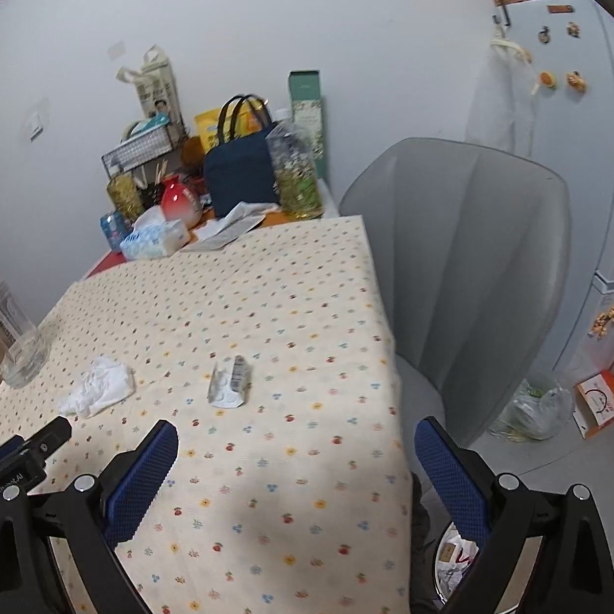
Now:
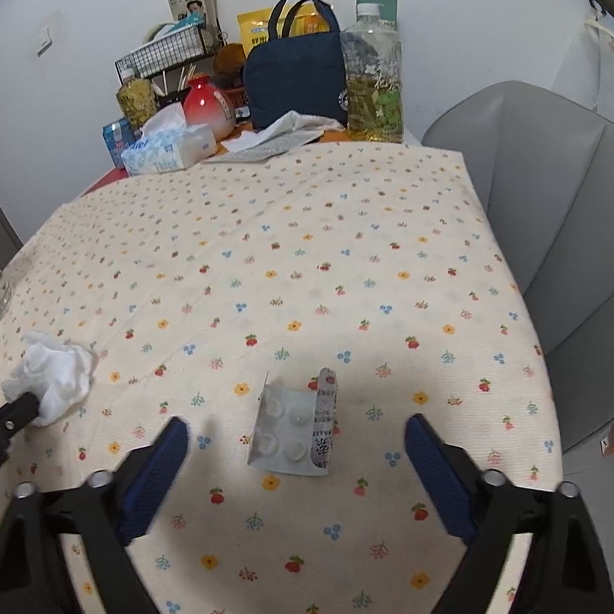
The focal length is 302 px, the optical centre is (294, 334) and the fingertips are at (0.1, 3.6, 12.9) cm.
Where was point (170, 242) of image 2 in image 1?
[165, 309]
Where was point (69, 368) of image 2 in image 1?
[121, 375]
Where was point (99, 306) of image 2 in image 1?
[126, 349]
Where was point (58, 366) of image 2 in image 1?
[113, 375]
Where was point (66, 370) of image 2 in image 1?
[119, 377]
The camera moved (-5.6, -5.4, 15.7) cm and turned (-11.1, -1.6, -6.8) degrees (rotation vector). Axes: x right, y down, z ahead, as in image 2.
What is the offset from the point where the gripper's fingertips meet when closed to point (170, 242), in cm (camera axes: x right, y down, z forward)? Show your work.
In image 1: (165, 309)
Lens distortion: too large to triangulate
Depth ≈ 25.1 cm
Right of the camera ≈ -11.4 cm
Down from the camera ≈ -8.5 cm
From the fingertips = (right, down, depth) − fingertips = (-11.4, -8.5, 25.1) − (0.1, 3.6, 12.9) = (-11.5, -12.1, 12.2) cm
Would closing now pinch that exact spot? no
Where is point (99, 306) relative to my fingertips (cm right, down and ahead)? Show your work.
In image 1: (126, 349)
Lens distortion: large, but it has little effect on this depth
With the camera's turn undone = (126, 349) rotated by (11.1, 1.6, 6.8) degrees = (137, 271)
Parallax in x = 137 − 99 = 38 px
Pixels from centre = 137 − 294 = -157 px
Depth = (focal length × move right − pixels from centre × move ahead) ÷ parallax = (302 × (-5.6) − (-157) × 15.7) ÷ 38 = (-1691.2 − (-2464.9)) ÷ 38 = 773.7 ÷ 38 = 20.4 cm
Right of the camera ≈ -15.6 cm
Down from the camera ≈ -2.2 cm
From the fingertips = (right, down, depth) − fingertips = (-15.6, -2.2, 20.4) − (0.1, 3.6, 12.9) = (-15.7, -5.8, 7.5) cm
Would closing now pinch that exact spot? no
